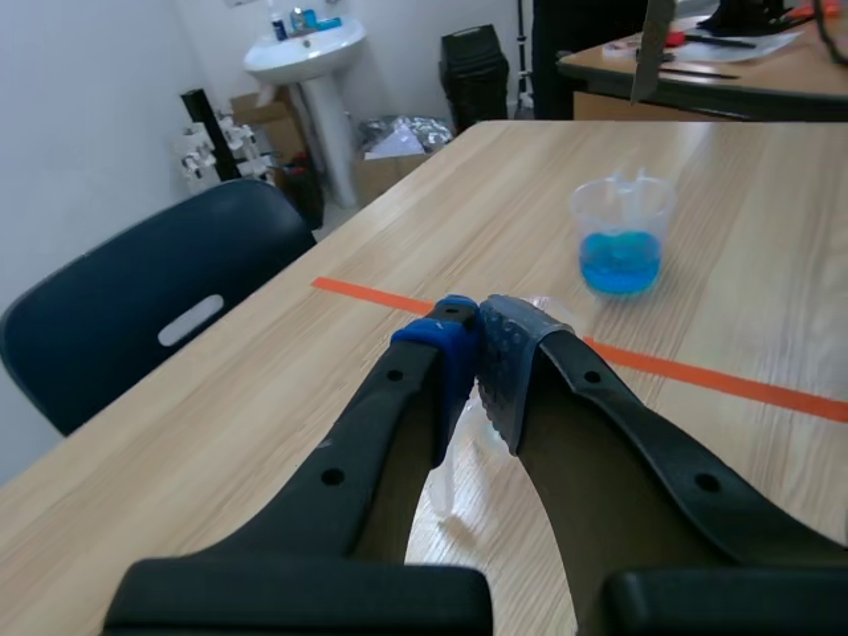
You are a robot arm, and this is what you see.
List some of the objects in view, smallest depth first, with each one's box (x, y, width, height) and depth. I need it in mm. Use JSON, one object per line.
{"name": "orange tape strip", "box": [313, 277, 535, 146], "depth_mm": 404}
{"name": "clear plastic cup", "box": [428, 297, 156, 222], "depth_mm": 414}
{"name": "clear plastic cup", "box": [570, 171, 107, 124], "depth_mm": 463}
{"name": "blue liquid", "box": [580, 232, 81, 62], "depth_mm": 479}
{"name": "dark blue chair", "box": [0, 180, 315, 255], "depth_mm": 612}
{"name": "white pedestal sink", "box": [244, 19, 123, 189], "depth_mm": 2155}
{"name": "black trash can", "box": [440, 25, 69, 109], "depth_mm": 2400}
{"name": "cardboard box", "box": [354, 154, 79, 53], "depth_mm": 2471}
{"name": "cardboard box", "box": [231, 89, 76, 74], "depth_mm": 2482}

